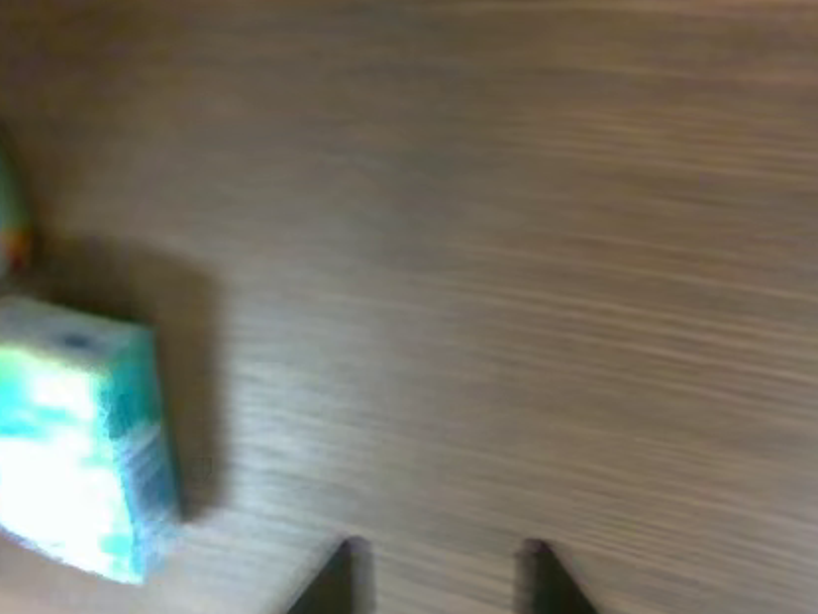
Q: How far is the teal packet at (46, 365) from me, looking through this camera (cm)?
A: The camera is 15.5 cm from the teal packet at (46, 365).
Q: teleop check: sideways distance from claw to the teal packet at (46, 365) (cm)?
A: About 9.6 cm to the left, I think.
